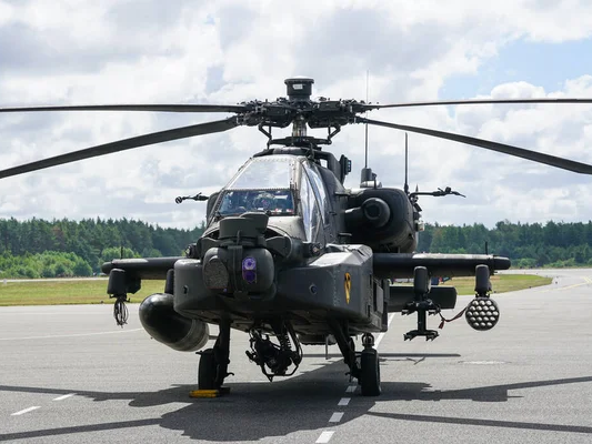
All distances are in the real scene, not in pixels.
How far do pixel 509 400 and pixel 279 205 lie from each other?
12.7 feet

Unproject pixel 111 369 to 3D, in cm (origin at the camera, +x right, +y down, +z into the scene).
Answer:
(-327, 261, 1764)

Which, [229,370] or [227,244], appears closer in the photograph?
[227,244]

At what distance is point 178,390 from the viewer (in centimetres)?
1424

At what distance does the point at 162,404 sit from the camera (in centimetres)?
1256

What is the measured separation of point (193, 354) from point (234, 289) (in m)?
9.67

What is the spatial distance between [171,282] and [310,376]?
3.49m

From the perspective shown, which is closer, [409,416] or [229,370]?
[409,416]

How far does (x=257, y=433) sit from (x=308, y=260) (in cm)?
266

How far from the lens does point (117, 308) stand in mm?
15566

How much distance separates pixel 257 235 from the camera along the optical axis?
11.3 meters

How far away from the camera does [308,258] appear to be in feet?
39.6

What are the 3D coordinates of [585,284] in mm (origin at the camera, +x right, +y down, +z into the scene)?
(22597, 4891, 77350)

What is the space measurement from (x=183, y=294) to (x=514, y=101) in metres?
5.24

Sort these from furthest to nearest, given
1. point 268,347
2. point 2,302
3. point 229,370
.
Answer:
1. point 2,302
2. point 229,370
3. point 268,347

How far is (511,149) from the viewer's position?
554 inches

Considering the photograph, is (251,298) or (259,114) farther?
(259,114)

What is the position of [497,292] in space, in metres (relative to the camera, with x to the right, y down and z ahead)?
(12.29, 4.31, 60.70)

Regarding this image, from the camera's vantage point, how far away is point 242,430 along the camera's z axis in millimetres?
10291

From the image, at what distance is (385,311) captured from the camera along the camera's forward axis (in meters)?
16.1

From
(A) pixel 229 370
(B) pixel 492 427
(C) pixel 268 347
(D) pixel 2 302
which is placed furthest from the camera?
(D) pixel 2 302

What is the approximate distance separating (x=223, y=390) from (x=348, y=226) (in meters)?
3.47

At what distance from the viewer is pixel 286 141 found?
1534cm
